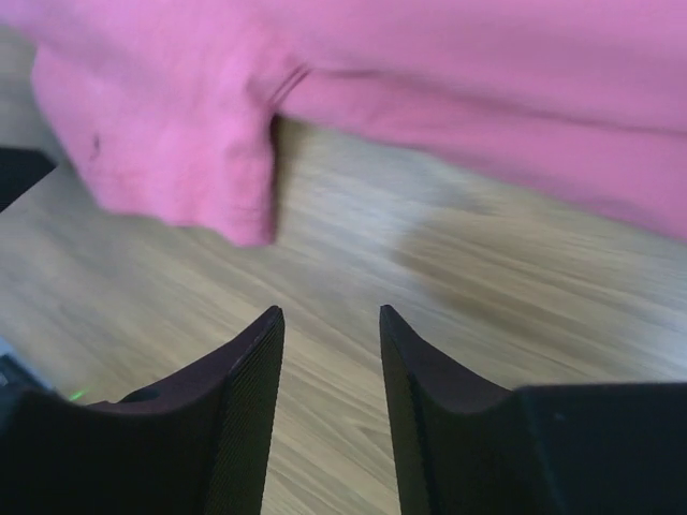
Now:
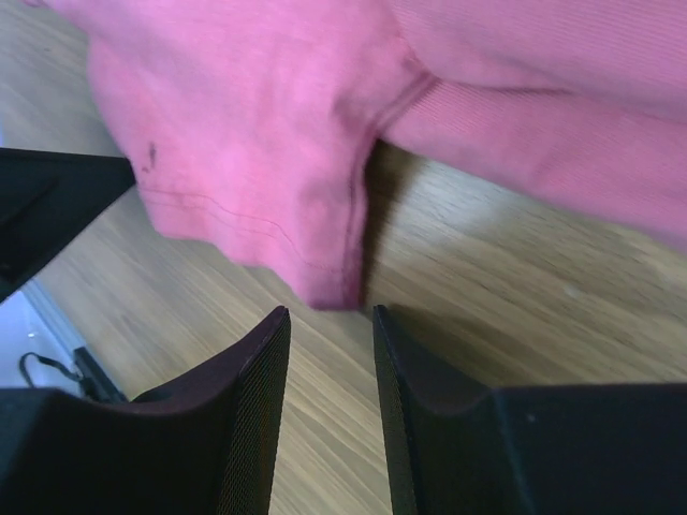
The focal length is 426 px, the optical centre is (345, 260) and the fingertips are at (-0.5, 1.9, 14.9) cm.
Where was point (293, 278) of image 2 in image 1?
[222, 223]
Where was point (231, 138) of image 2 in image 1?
[169, 123]
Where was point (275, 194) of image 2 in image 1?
[206, 162]
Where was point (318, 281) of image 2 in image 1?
[241, 220]
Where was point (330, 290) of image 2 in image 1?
[251, 226]
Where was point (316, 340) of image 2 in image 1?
[241, 279]
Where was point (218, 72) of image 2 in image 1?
[162, 71]
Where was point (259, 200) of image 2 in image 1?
[193, 168]
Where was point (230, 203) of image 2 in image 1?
[168, 175]
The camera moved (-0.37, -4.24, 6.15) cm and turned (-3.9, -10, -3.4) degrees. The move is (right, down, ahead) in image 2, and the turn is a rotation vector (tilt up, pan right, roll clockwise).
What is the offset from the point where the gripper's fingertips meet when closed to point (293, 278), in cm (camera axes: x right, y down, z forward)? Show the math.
In image 1: (222, 223)
Lens distortion: small
Corrected for the turn = (222, 223) rotated by (3.9, 10, 3.4) degrees = (302, 190)
Disparity in y = 190 − 278 = -88 px
Pixels from centre = 190 − 260 = -70 px
Depth = (focal length × move down − pixels from centre × move ahead) / disparity = (426 × (-4.24) − (-70) × 6.15) / (-88) = (-1806.24 − (-430.5)) / (-88) = -1375.74 / (-88) = 15.6 cm
Right of the camera = (x − centre x) × depth / focal length = (293 − 345) × 15.6 / 426 = -1.9 cm
Down from the camera = (y − centre y) × depth / focal length = (278 − 260) × 15.6 / 426 = 0.7 cm
From the fingertips = (right, down, depth) − fingertips = (-1.9, 0.7, 15.6) − (-0.5, 1.9, 14.9) = (-1.4, -1.2, 0.7) cm
Between the fingers? maybe
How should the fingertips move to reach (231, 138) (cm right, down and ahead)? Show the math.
In image 1: (169, 123)
Lens distortion: small
Corrected for the turn = (169, 123) rotated by (3.9, 10, 3.4) degrees = (257, 91)
Disparity in y = 91 − 138 = -47 px
Pixels from centre = 91 − 260 = -169 px
Depth = (focal length × move down − pixels from centre × move ahead) / disparity = (426 × (-4.24) − (-169) × 6.15) / (-47) = (-1806.24 − (-1039.35)) / (-47) = -766.89 / (-47) = 16.3 cm
Right of the camera = (x − centre x) × depth / focal length = (231 − 345) × 16.3 / 426 = -4.4 cm
Down from the camera = (y − centre y) × depth / focal length = (138 − 260) × 16.3 / 426 = -4.7 cm
From the fingertips = (right, down, depth) − fingertips = (-4.4, -4.7, 16.3) − (-0.5, 1.9, 14.9) = (-3.9, -6.6, 1.4) cm
Between the fingers? no
